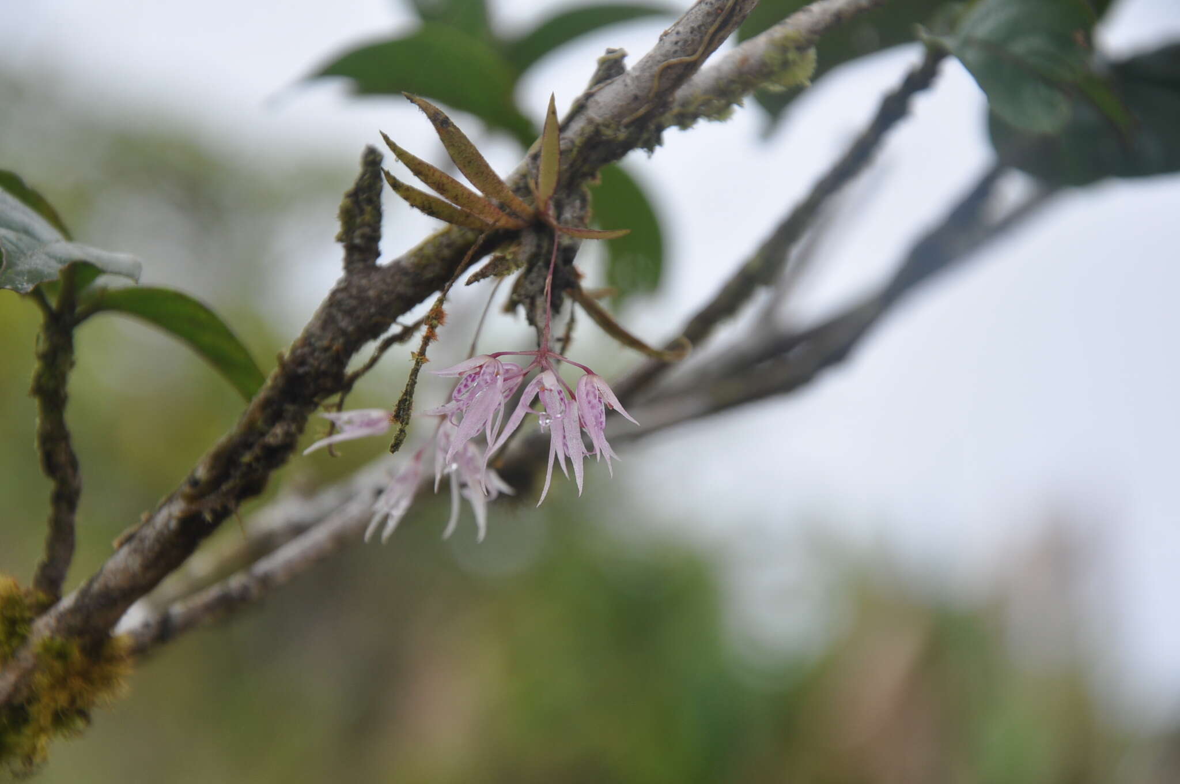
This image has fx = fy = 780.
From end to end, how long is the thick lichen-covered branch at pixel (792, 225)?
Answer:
I make the thick lichen-covered branch at pixel (792, 225) about 9.1 cm.
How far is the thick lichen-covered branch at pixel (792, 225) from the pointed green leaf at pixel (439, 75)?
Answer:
They're about 8.7 cm apart.
